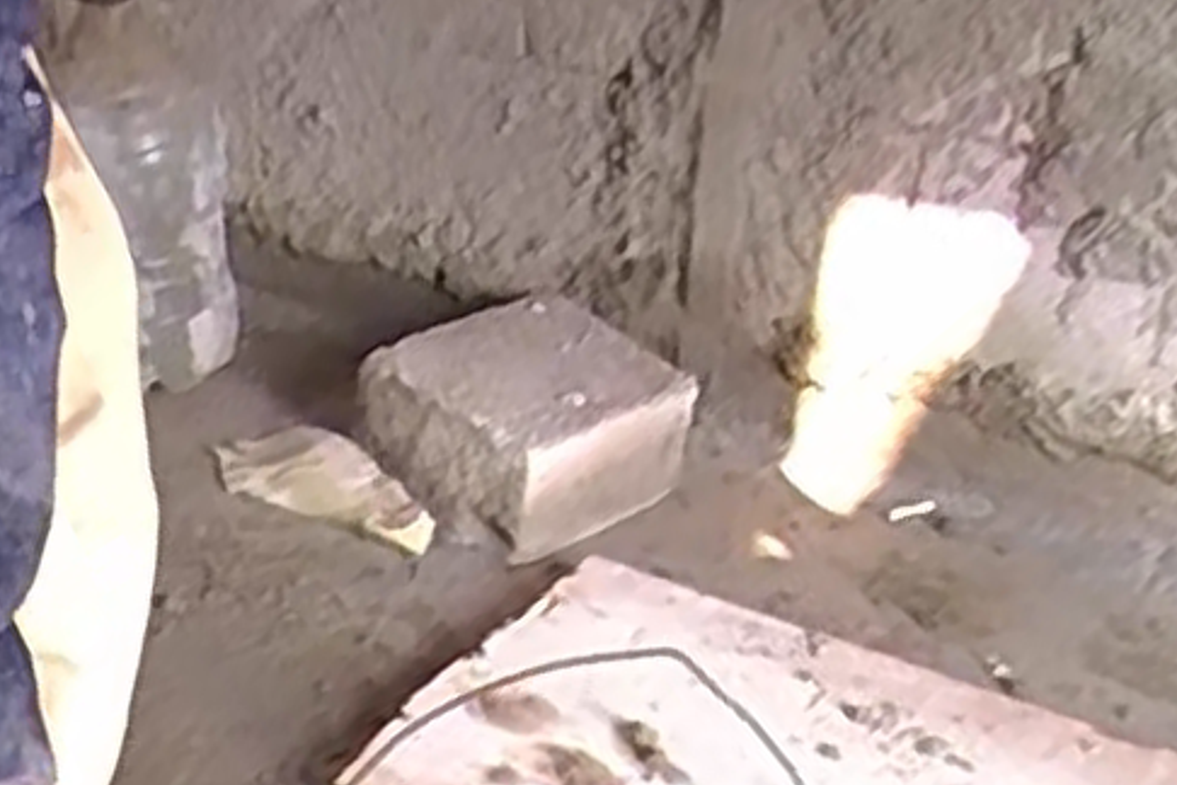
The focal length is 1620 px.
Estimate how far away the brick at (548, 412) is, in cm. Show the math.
Edges: (357, 421), (693, 421)
Physical size ≈ 25.9 cm
Size in pixels = 693 − 357 = 336 px
Distance = focal length × physical size ÷ size in pixels = 1620 × 25.9 ÷ 336 = 124.9 cm
